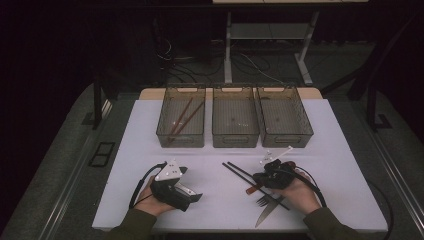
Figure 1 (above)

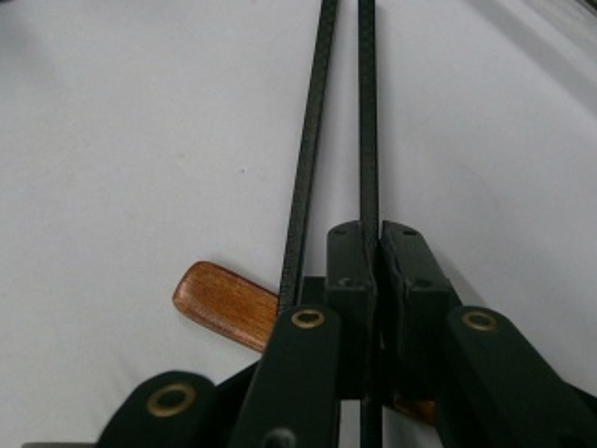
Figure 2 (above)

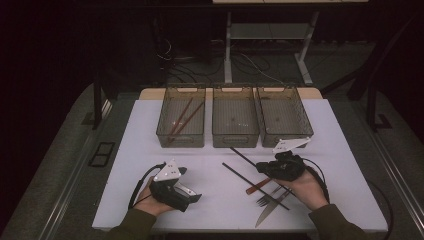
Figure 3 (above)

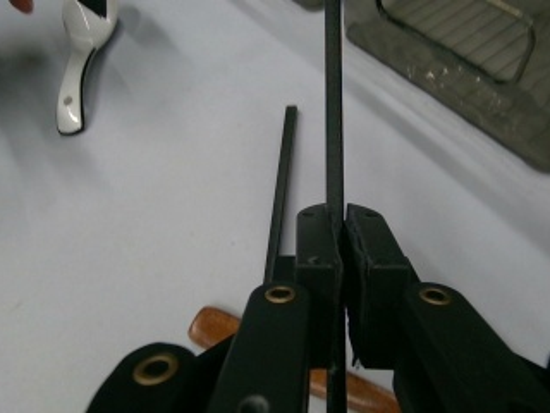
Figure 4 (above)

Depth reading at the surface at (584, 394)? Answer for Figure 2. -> It's about 57 millimetres away.
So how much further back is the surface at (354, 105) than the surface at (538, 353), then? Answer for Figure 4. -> Looks like 76 millimetres.
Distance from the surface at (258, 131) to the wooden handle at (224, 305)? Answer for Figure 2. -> I get 59 millimetres.
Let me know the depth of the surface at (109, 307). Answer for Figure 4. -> Depth: 175 millimetres.
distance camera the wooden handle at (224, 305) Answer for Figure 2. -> Somewhere near 108 millimetres.
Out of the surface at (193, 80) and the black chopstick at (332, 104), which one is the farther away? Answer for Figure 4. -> The surface at (193, 80) is further.
